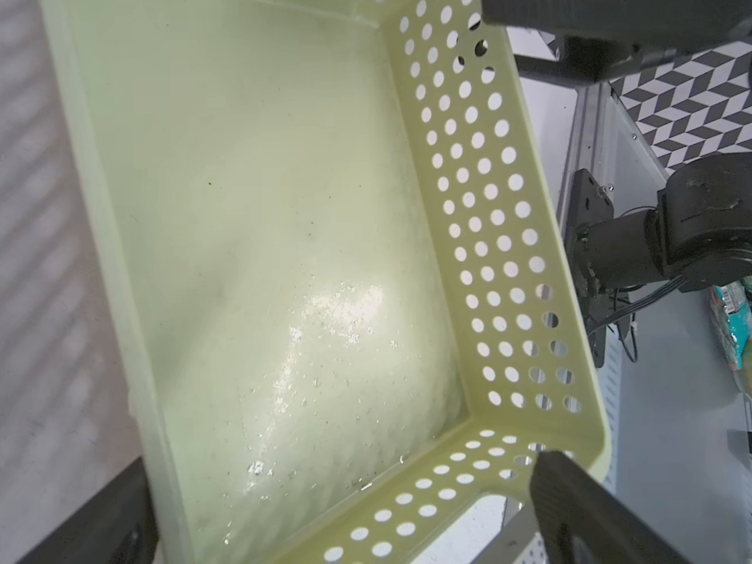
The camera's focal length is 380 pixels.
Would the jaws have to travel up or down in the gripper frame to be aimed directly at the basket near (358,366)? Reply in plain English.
Shift down.
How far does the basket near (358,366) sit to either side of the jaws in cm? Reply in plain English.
It's 1.6 centimeters to the right.
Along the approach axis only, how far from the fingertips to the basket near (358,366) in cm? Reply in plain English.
That'd be 10.0 centimeters.
